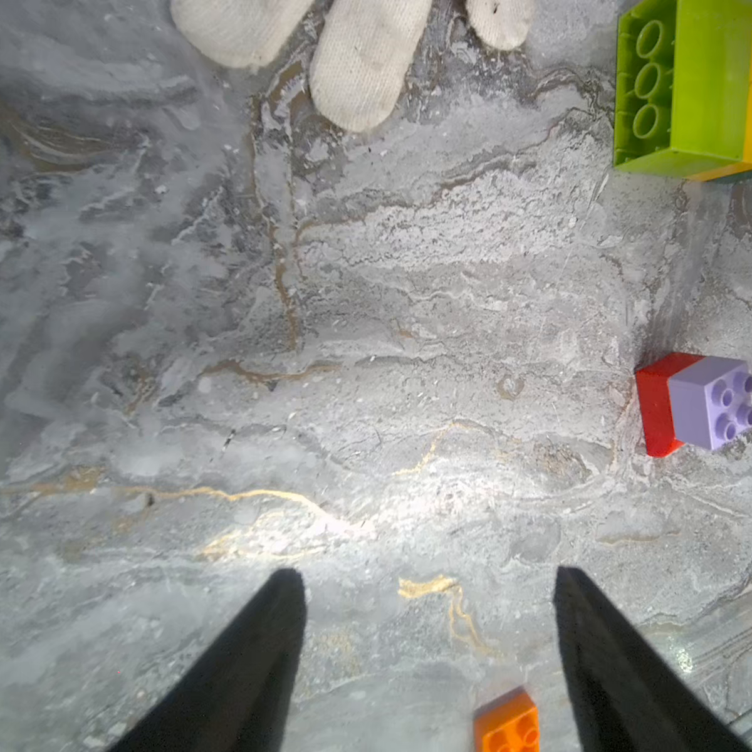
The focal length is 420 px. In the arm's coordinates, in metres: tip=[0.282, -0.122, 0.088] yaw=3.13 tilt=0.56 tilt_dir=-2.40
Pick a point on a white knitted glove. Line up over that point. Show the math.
White knitted glove: pixel (238, 32)
Spot straight below the gripper: (350, 474)
Offset right in the image ≈ -0.034 m
Offset up in the image ≈ 0.141 m
Image right, in the arm's axes = (cos(yaw), sin(yaw)) = (cos(3.13), sin(3.13)) = (-1.000, 0.012)
Image up, in the arm's axes = (-sin(yaw), cos(yaw)) = (-0.012, -1.000)
Move = offset right × image right + offset up × image up = -0.034 × (-1.000, 0.012) + 0.141 × (-0.012, -1.000) = (0.032, -0.141) m
Target = tip + move = (0.282, -0.122) + (0.032, -0.141) = (0.314, -0.263) m
Distance to move = √(0.032² + (-0.141)²) = 0.145 m
Lined up already (within 0.02 m)? 0.145 ≥ 0.02, so no
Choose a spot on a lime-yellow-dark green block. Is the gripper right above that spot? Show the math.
Lime-yellow-dark green block: pixel (681, 40)
Spot straight below the gripper: (350, 474)
Offset right in the image ≈ 0.136 m
Offset up in the image ≈ 0.165 m
Image right, in the arm's axes = (cos(yaw), sin(yaw)) = (cos(3.13), sin(3.13)) = (-1.000, 0.012)
Image up, in the arm's axes = (-sin(yaw), cos(yaw)) = (-0.012, -1.000)
Move = offset right × image right + offset up × image up = 0.136 × (-1.000, 0.012) + 0.165 × (-0.012, -1.000) = (-0.138, -0.163) m
Target = tip + move = (0.282, -0.122) + (-0.138, -0.163) = (0.144, -0.285) m
Distance to move = √((-0.138)² + (-0.163)²) = 0.214 m
Lined up (within 0.02 m)? 0.214 ≥ 0.02, so no
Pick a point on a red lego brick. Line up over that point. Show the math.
Red lego brick: pixel (652, 377)
Spot straight below the gripper: (350, 474)
Offset right in the image ≈ 0.155 m
Offset up in the image ≈ 0.028 m
Image right, in the arm's axes = (cos(yaw), sin(yaw)) = (cos(3.13), sin(3.13)) = (-1.000, 0.012)
Image up, in the arm's axes = (-sin(yaw), cos(yaw)) = (-0.012, -1.000)
Move = offset right × image right + offset up × image up = 0.155 × (-1.000, 0.012) + 0.028 × (-0.012, -1.000) = (-0.155, -0.026) m
Target = tip + move = (0.282, -0.122) + (-0.155, -0.026) = (0.127, -0.148) m
Distance to move = √((-0.155)² + (-0.026)²) = 0.157 m
Lined up already (within 0.02 m)? 0.157 ≥ 0.02, so no
